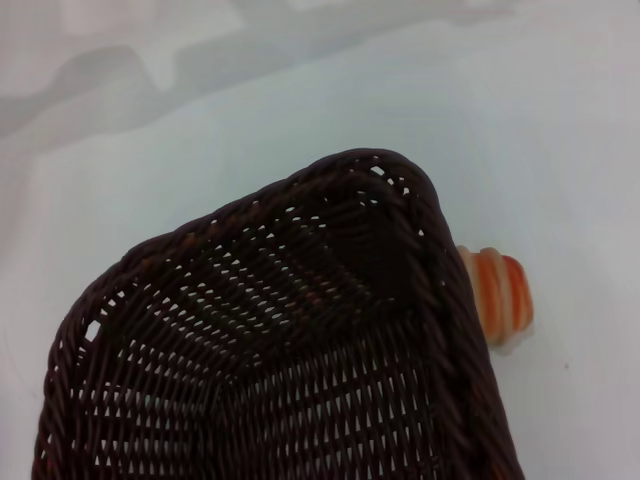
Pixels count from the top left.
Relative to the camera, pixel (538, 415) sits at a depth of 15.8in.
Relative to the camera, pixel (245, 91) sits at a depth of 21.6in.
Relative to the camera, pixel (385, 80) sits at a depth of 21.3in.
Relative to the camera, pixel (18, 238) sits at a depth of 19.3in.
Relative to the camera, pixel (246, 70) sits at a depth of 22.0in.
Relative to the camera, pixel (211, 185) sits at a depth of 19.9in.
